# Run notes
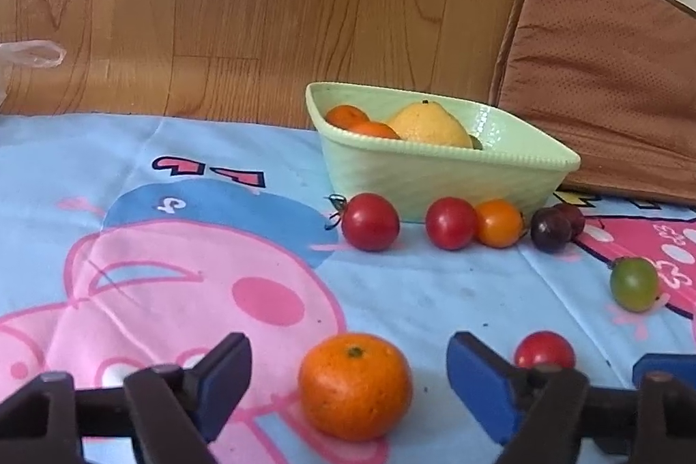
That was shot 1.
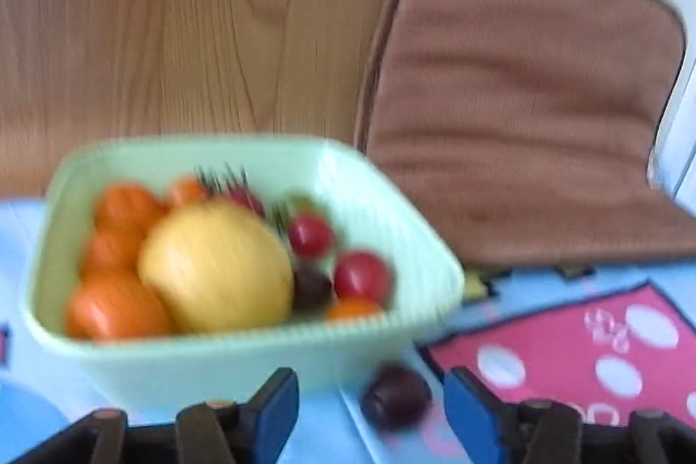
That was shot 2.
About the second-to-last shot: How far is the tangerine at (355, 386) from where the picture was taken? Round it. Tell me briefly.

Measured from the camera, the tangerine at (355, 386) is 15 centimetres away.

